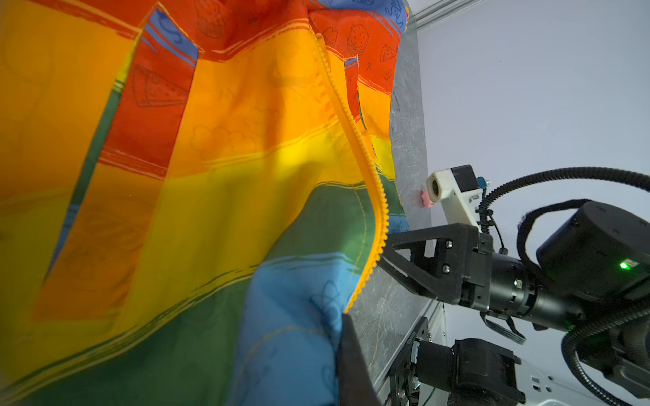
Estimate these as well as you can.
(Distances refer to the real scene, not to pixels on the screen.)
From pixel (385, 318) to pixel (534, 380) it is 19 centimeters.
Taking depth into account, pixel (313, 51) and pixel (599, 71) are 71 centimeters apart.
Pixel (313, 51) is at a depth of 15 centimeters.
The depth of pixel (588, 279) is 17 centimeters.
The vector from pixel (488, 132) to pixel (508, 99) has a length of 8 centimeters.
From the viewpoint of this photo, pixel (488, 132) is 60 centimeters away.
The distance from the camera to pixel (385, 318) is 34 centimeters.
